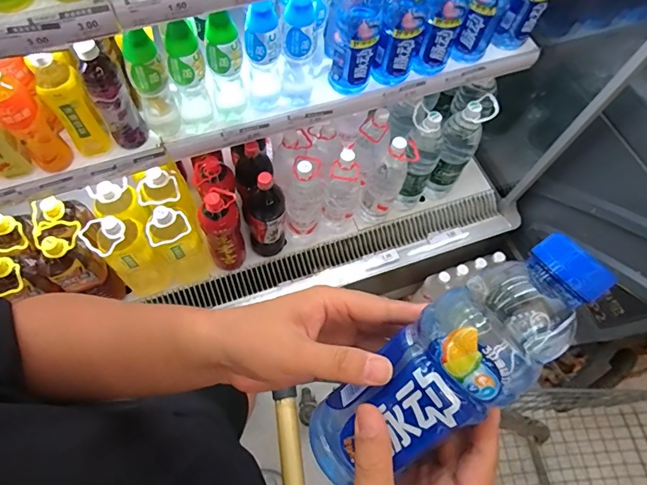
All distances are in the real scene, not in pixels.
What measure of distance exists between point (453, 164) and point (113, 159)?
0.832 meters

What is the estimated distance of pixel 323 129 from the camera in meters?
1.001

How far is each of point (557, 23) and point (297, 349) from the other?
108.2 centimetres

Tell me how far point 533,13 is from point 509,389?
0.938 m

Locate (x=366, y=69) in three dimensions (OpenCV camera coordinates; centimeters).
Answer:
(8.4, -34.6, 86.7)

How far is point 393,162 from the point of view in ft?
3.402

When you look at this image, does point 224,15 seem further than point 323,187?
No

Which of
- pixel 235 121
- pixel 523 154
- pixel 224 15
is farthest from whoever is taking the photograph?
pixel 523 154

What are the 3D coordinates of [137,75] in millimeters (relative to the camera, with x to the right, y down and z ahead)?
(-303, -272, 678)

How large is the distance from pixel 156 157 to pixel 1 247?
389mm

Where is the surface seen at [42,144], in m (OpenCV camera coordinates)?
(-0.494, -0.173, 0.719)

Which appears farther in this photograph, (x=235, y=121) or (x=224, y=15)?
(x=235, y=121)

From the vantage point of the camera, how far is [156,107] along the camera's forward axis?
0.765 m

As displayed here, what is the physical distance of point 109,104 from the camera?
69.5 centimetres

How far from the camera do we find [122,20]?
56.5cm

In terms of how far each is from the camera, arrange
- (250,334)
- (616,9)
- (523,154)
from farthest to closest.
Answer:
(523,154)
(616,9)
(250,334)

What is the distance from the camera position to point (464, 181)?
1.277 m

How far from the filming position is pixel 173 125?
0.855m

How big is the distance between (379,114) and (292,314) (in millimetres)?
814

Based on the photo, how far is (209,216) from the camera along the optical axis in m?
0.929

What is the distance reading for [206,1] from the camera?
0.590 metres

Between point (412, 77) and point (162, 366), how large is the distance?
0.828 meters

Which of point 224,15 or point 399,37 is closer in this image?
point 224,15
